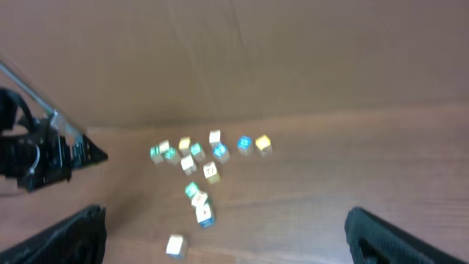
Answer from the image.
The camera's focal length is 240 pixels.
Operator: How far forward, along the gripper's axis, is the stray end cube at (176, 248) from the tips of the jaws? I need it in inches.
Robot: 10.2 in
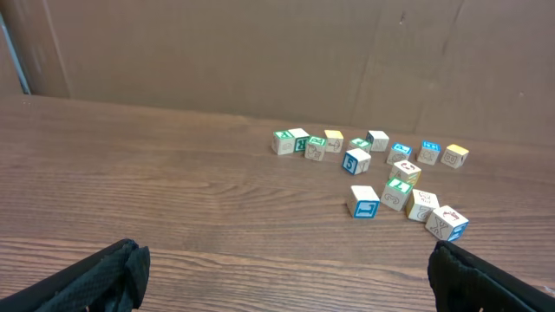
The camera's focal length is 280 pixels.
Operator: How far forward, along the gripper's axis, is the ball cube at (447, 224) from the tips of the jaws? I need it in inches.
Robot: 7.6 in
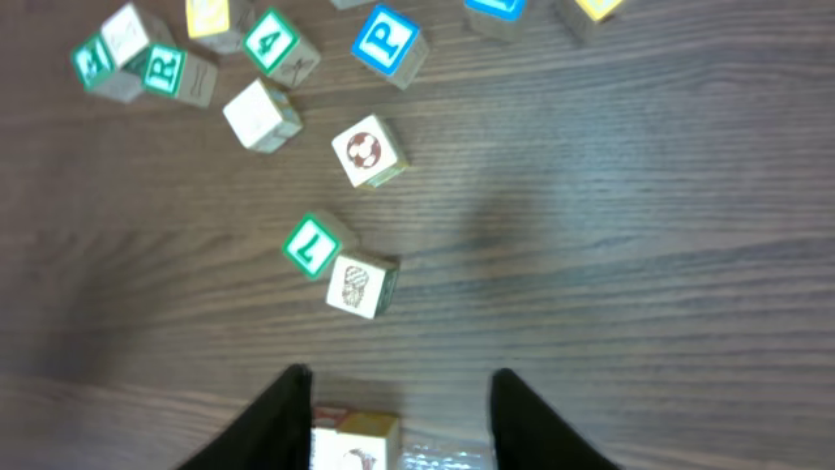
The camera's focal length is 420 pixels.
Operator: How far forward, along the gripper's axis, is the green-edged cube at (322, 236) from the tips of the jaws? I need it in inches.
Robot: 5.9 in
